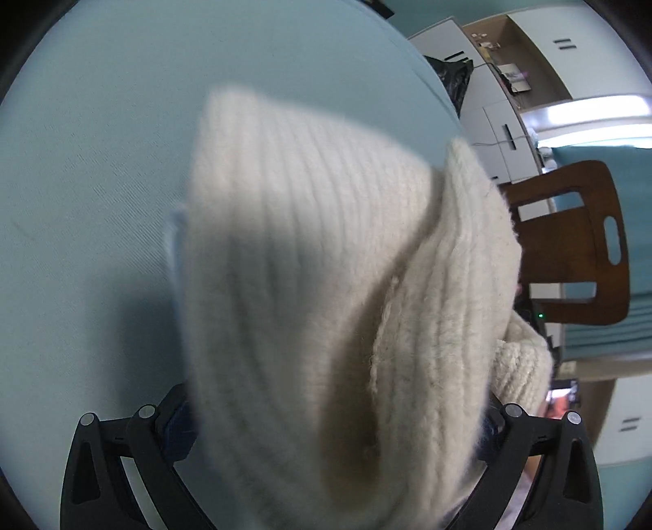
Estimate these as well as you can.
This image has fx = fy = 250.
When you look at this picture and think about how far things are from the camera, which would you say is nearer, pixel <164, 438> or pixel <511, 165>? Pixel <164, 438>
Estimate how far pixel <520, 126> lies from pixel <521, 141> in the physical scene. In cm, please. 9.8 cm
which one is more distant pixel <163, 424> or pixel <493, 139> Pixel <493, 139>
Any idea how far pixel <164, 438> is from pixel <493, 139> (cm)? 155.9 cm
